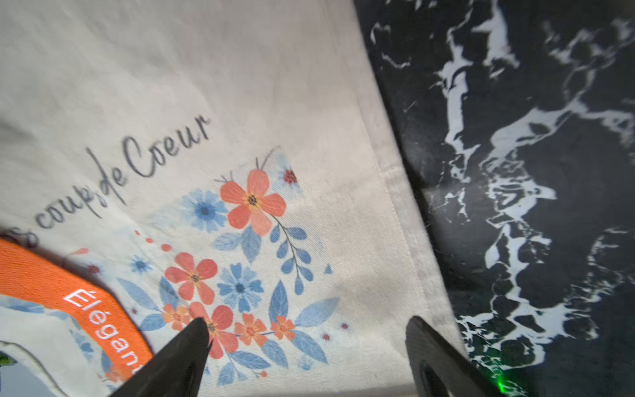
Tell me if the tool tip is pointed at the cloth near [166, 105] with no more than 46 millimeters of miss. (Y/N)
N
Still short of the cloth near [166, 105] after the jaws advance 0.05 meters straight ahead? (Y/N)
Y
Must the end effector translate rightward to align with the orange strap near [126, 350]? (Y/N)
N
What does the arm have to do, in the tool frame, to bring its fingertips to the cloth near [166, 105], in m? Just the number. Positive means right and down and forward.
[-0.082, -0.077, 0.072]
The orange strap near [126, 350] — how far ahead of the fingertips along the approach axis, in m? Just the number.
0.055
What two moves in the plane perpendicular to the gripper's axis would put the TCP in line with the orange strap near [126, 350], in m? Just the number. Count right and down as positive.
[-0.160, 0.108]
